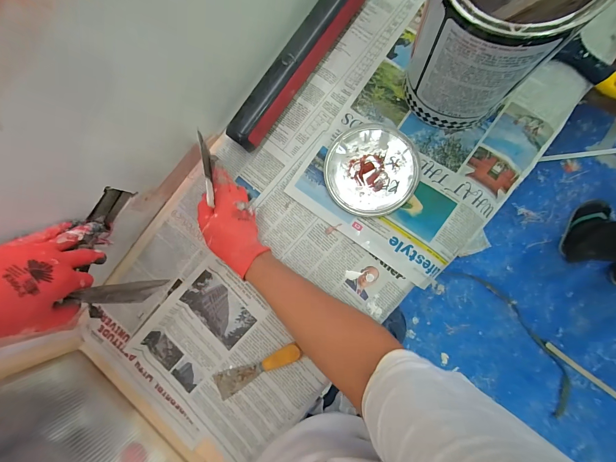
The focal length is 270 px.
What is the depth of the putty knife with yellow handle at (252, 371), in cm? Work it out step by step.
Edges: (217, 388), (299, 347)
Real size ≈ 15.4 cm
Size in the image = √((299 − 217)² + (388 − 347)²) = 92 px
Depth = focal length × real size / size in the image = 270 × 15.4 / 92 = 45.2 cm
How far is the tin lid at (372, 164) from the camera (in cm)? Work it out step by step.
Edges: (323, 169), (421, 169)
Real size ≈ 16.1 cm
Size in the image = 421 − 323 = 98 px
Depth = focal length × real size / size in the image = 270 × 16.1 / 98 = 44.4 cm
